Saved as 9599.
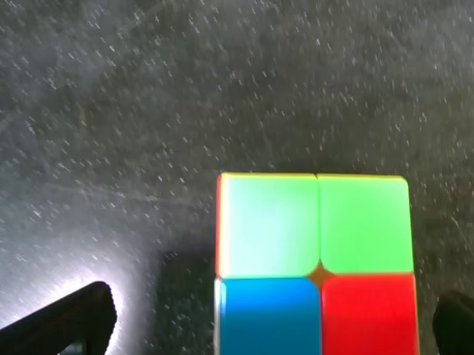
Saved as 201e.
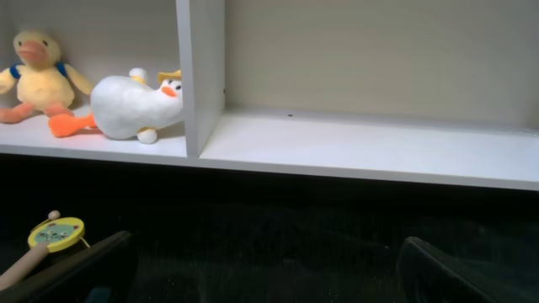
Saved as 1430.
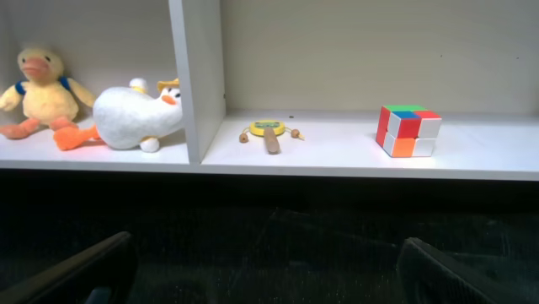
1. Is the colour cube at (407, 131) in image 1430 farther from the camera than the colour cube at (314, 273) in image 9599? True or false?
True.
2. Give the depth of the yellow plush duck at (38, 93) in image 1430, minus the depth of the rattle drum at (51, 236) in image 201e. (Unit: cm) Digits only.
8.9
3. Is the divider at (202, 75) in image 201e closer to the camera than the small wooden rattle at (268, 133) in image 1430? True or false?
True.
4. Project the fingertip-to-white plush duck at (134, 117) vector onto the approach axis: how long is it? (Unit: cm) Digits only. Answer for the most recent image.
22.4
